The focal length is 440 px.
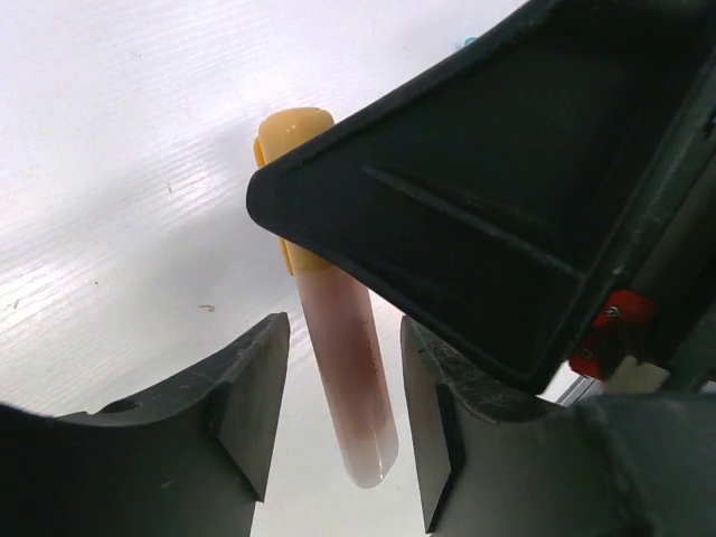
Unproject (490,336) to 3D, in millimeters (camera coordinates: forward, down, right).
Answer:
(87, 12, 26)

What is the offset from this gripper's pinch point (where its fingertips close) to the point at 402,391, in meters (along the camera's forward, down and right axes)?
(0.143, 0.061, 0.033)

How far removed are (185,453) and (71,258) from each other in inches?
7.20

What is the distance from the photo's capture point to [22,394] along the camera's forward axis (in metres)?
0.199

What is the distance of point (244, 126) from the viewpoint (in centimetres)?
24.0

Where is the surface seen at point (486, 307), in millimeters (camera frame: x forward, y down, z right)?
(89, 7, 25)

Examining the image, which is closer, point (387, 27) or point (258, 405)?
point (258, 405)

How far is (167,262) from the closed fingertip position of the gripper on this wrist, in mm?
123

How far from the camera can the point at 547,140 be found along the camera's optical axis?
74mm

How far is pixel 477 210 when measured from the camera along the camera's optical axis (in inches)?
3.34

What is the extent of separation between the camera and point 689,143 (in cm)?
6.1

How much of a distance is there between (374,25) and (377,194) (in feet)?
0.753

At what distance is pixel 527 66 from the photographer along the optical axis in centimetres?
7.1

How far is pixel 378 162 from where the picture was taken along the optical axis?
9.0cm

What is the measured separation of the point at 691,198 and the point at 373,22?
257mm

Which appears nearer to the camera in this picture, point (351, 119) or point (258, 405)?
point (351, 119)

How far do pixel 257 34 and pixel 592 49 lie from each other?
0.728ft

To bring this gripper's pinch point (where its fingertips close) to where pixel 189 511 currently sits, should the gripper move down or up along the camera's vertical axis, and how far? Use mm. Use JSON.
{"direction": "down", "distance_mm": 22}

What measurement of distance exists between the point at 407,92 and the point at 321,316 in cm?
6.3

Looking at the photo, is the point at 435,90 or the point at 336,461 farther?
the point at 336,461

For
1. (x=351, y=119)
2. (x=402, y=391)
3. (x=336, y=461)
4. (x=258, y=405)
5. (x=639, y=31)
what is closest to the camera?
(x=639, y=31)

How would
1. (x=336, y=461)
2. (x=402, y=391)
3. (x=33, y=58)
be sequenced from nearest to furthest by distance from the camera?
(x=33, y=58) → (x=336, y=461) → (x=402, y=391)

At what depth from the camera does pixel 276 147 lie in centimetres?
11.1

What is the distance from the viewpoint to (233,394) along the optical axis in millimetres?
88

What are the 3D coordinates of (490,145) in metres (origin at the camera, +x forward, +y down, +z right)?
(0.080, -0.024, 0.024)

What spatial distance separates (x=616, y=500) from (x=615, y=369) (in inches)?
1.89

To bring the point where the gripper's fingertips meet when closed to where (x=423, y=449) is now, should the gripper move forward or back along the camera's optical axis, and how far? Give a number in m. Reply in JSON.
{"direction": "back", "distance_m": 0.048}
